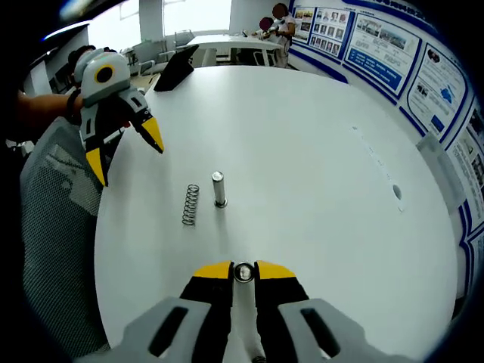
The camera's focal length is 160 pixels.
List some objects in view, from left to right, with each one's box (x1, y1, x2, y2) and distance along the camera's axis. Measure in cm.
white table: [95, 66, 457, 358]; 24.0 cm
metal coil spring: [182, 184, 200, 225]; 20.0 cm
gray mesh chair: [253, 51, 277, 67]; 159.5 cm

